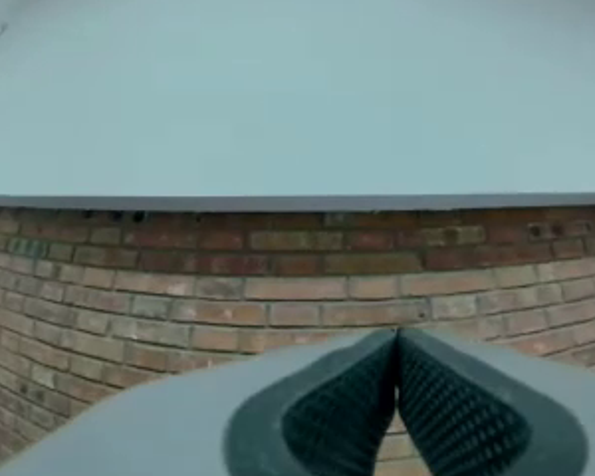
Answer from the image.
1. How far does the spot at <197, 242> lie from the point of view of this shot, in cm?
77.3 centimetres
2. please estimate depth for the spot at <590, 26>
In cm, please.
62.2 centimetres
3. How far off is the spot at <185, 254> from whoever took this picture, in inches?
30.3 inches
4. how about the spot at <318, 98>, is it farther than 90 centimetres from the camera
No
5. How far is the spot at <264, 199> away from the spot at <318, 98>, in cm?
27.5 centimetres
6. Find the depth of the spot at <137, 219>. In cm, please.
82.5 centimetres
